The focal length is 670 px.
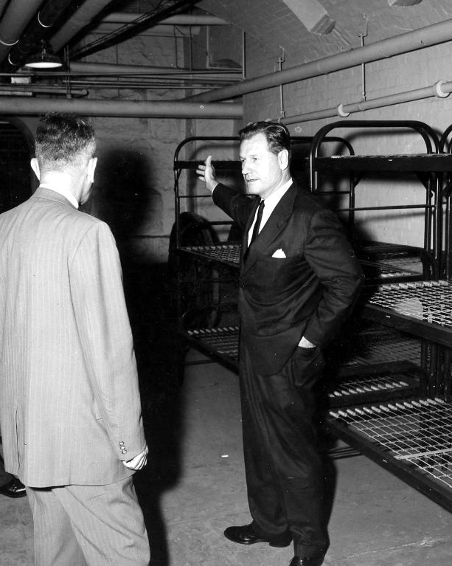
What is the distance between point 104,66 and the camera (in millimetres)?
8995

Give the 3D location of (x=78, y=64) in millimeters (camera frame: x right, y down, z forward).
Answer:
(-1995, -2952, 9083)

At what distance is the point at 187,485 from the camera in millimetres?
3989

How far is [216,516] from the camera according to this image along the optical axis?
3574 millimetres

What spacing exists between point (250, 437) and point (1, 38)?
509 centimetres

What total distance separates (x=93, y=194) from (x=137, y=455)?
792 cm

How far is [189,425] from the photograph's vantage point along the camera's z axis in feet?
16.3

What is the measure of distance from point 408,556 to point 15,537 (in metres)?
1.94

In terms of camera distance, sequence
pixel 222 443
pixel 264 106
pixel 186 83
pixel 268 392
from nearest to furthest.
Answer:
1. pixel 268 392
2. pixel 222 443
3. pixel 264 106
4. pixel 186 83

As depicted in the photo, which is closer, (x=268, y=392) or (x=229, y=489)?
(x=268, y=392)

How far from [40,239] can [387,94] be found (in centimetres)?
461

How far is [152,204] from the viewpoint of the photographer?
32.8 ft

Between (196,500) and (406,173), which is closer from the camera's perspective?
(196,500)

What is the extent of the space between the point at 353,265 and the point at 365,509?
1558mm

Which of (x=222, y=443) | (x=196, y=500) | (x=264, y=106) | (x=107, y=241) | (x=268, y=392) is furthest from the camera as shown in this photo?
(x=264, y=106)

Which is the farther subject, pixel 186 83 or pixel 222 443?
pixel 186 83

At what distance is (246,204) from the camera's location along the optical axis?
3.64 meters

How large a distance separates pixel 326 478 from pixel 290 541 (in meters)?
0.80

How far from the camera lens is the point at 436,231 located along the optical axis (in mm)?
3917

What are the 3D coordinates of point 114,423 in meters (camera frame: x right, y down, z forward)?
(-0.34, 0.43, 2.04)

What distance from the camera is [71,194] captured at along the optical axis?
211 cm

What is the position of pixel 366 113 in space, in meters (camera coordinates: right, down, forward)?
(1.32, -1.59, 6.28)

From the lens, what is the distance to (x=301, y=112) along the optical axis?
7.26 meters
